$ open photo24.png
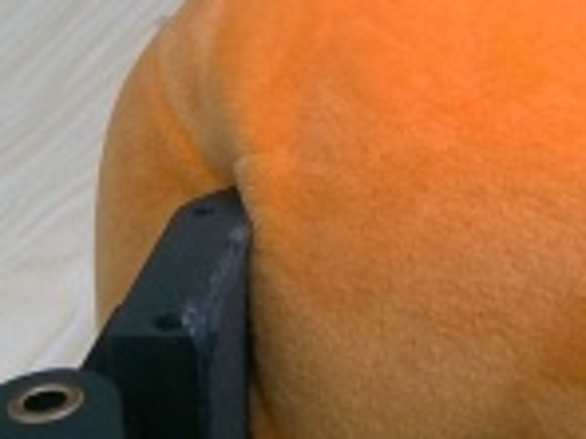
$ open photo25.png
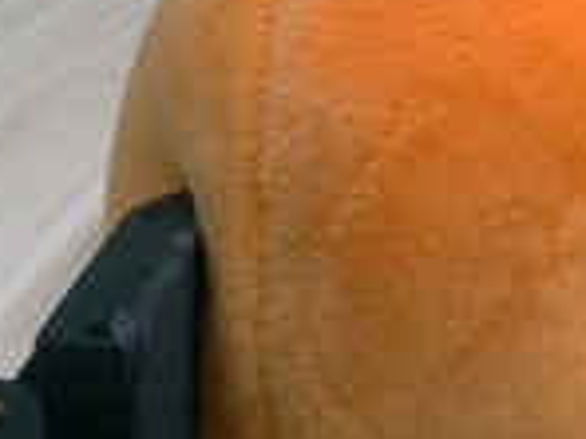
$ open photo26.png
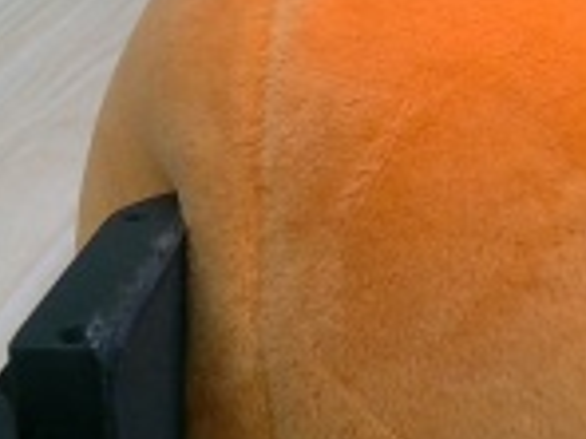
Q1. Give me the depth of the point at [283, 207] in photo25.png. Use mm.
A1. In camera coordinates, the point at [283, 207] in photo25.png has a depth of 79 mm.

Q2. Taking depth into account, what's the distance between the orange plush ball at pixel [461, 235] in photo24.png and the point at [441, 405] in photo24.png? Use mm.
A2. The orange plush ball at pixel [461, 235] in photo24.png and the point at [441, 405] in photo24.png are 16 mm apart.

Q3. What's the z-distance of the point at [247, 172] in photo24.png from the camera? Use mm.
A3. From the lens, the point at [247, 172] in photo24.png is about 89 mm away.

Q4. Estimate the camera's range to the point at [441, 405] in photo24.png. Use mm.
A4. The point at [441, 405] in photo24.png has a depth from the camera of 79 mm.

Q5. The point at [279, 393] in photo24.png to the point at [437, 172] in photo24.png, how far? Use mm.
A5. Straight-line distance, the point at [279, 393] in photo24.png to the point at [437, 172] in photo24.png: 27 mm.

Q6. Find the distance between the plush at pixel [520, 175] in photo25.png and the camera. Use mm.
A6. By my estimate, the plush at pixel [520, 175] in photo25.png is 75 mm from the camera.

